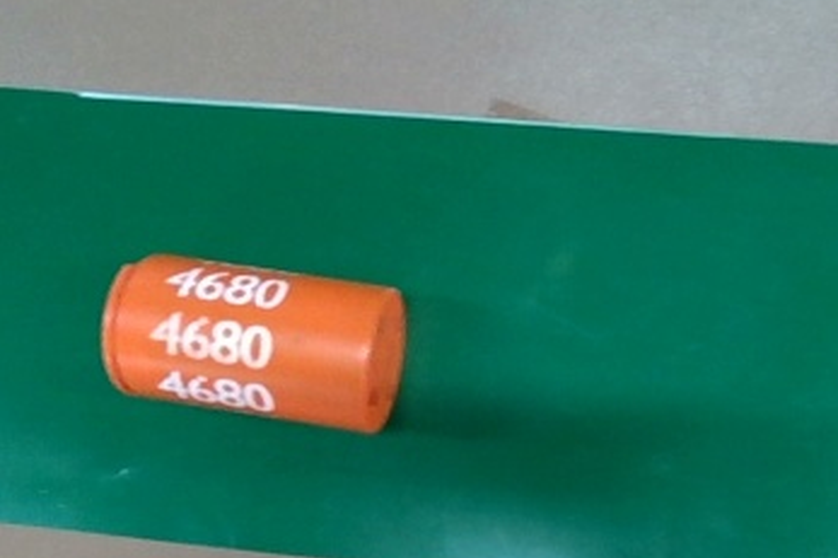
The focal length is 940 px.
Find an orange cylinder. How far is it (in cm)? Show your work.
Location: (242, 339)
Opposite edges: (105, 317), (401, 363)
Apparent span = sqrt((401 - 105)**2 + (363 - 317)**2) = 300 px
True span ~ 8.9 cm
Distance = focal length * true span / apparent span = 940 * 8.9 / 300 = 27.9 cm
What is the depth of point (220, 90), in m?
0.36
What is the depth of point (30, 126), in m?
0.30
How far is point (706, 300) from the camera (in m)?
0.29
